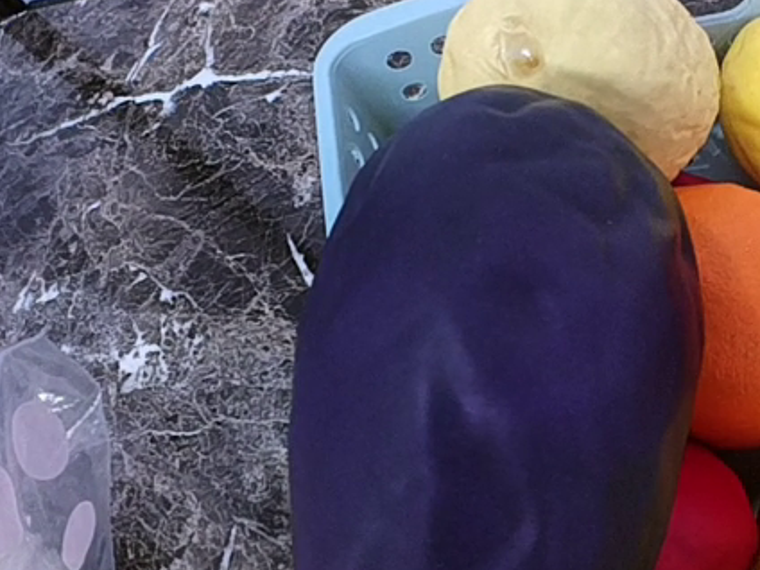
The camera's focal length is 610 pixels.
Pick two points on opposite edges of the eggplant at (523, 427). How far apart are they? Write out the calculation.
Physical size ~ 5.9 cm
Edge pixels: (291, 427), (687, 427)
Apparent size = 687 - 291 = 396 px
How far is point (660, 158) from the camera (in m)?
0.14
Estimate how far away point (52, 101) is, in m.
0.34
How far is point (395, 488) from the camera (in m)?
0.07
